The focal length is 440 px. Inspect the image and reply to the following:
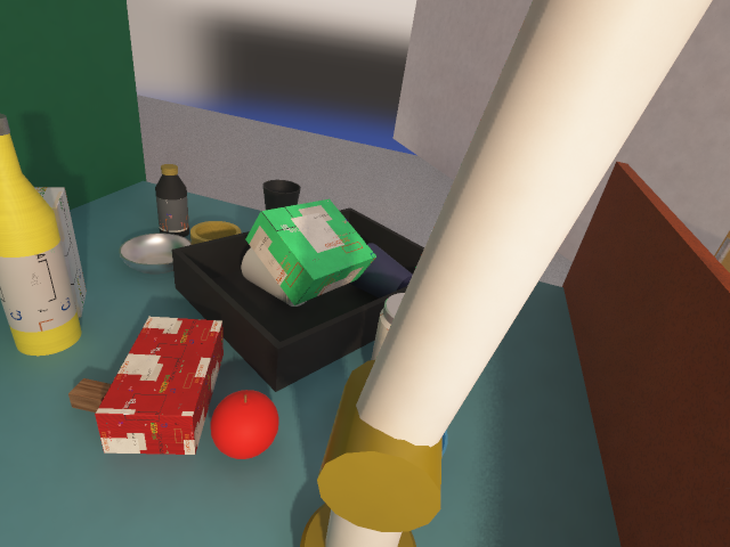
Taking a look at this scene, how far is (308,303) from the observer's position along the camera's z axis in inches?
30.54

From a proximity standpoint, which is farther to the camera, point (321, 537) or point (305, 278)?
point (305, 278)

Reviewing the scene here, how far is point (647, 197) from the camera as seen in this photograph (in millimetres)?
653

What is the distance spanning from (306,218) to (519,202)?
536 millimetres

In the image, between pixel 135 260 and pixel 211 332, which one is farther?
pixel 135 260

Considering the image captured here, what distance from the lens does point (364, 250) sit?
2.412 feet

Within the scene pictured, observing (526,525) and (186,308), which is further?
(186,308)

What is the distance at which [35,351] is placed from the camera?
587mm

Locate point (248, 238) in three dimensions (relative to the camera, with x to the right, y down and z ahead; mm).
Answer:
(-182, -54, 693)

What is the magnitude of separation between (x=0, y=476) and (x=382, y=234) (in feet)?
2.254

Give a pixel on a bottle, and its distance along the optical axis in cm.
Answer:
[172,202], 87.0 cm

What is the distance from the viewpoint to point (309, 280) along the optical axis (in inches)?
24.91

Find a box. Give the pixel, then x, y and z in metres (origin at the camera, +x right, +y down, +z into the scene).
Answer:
(309, 248), at (-0.082, -0.037, 0.663)

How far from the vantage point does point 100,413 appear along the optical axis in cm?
45.5

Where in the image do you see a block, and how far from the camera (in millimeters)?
(88, 394), 519 millimeters

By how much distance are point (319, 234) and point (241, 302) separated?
185 millimetres

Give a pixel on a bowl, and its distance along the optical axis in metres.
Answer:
[152, 252], 0.839 metres

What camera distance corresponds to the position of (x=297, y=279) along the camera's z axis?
25.52 inches

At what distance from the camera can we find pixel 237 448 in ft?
1.539

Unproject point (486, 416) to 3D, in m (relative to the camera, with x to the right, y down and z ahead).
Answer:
(0.167, 0.197, 0.611)

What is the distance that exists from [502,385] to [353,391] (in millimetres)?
406
